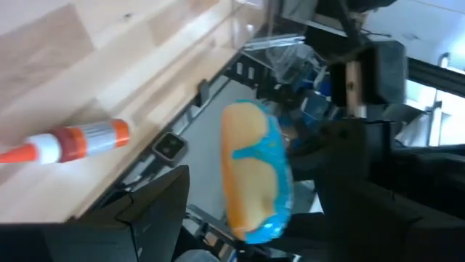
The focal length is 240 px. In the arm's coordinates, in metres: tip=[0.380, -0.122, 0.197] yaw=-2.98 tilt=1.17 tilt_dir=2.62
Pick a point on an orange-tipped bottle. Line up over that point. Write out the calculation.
Orange-tipped bottle: at (71, 143)
Spot straight below the gripper: (255, 174)
Offset right in the image ≈ -0.016 m
Offset up in the image ≈ -0.090 m (measured parallel to the ground, though from here the point appears above the landing spot)
Image right, in the arm's axes = (cos(yaw), sin(yaw)) = (cos(-2.98), sin(-2.98)) = (-0.987, -0.161)
Image up, in the arm's axes = (-sin(yaw), cos(yaw)) = (0.161, -0.987)
Move = offset right × image right + offset up × image up = -0.016 × (-0.987, -0.161) + (-0.090) × (0.161, -0.987) = (0.001, 0.091) m
Goal = tip + move = (0.380, -0.122) + (0.001, 0.091) = (0.381, -0.031) m
Length of the move = √(0.001² + 0.091²) = 0.091 m
Lined up already (within 0.02 m)? 0.091 ≥ 0.02, so no
